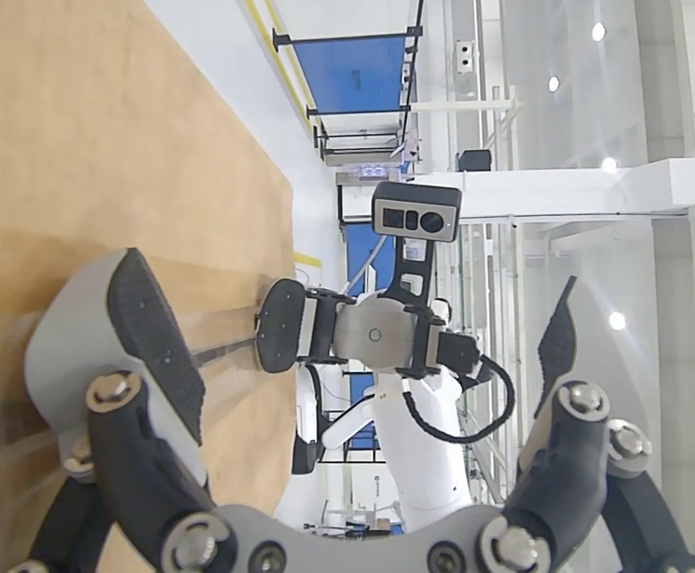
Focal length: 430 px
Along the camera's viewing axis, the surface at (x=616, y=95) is 5.517 meters out.
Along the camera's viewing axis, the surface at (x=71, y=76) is 0.103 meters out.
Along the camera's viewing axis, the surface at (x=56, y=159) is 0.101 meters out.
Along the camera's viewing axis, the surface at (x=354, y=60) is 3.491 meters out.
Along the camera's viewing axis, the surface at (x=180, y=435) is 0.087 meters out.
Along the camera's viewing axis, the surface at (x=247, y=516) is 0.068 meters out.
